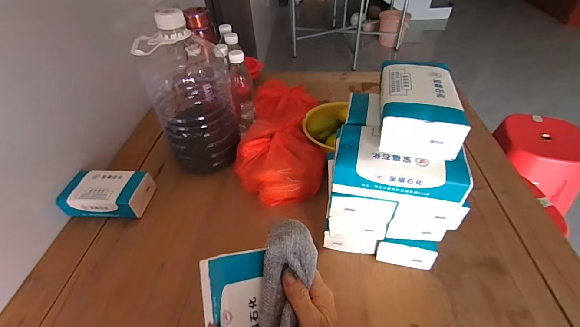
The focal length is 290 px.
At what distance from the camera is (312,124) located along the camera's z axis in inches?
25.92

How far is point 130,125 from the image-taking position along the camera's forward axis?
2.683ft

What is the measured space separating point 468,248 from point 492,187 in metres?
0.181

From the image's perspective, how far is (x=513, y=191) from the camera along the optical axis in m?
0.594

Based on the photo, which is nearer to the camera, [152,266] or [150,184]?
[152,266]

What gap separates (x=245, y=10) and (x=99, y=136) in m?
1.917

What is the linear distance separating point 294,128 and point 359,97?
8.04 inches

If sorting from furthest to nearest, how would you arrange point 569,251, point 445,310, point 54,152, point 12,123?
point 54,152 > point 12,123 > point 569,251 > point 445,310

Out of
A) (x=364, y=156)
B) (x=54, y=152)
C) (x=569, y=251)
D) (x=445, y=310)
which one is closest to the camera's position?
(x=364, y=156)

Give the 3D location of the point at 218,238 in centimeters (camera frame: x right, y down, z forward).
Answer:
(-14.0, 14.6, 56.6)

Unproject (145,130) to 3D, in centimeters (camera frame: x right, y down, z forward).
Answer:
(-42.1, -9.5, 84.2)

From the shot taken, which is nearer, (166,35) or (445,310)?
(445,310)

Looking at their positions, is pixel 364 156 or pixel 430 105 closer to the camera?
pixel 430 105

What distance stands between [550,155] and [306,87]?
3.130ft

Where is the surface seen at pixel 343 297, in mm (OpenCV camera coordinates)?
(86, 217, 470)

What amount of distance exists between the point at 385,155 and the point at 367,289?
0.795 ft

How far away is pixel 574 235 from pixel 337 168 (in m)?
1.986

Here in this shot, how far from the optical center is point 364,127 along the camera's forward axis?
40.9 cm

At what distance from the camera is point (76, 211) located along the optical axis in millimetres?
591

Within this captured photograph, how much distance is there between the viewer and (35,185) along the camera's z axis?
1.905 ft

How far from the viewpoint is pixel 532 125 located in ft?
3.755

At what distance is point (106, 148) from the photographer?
74.1 centimetres

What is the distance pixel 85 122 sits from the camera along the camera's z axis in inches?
27.89
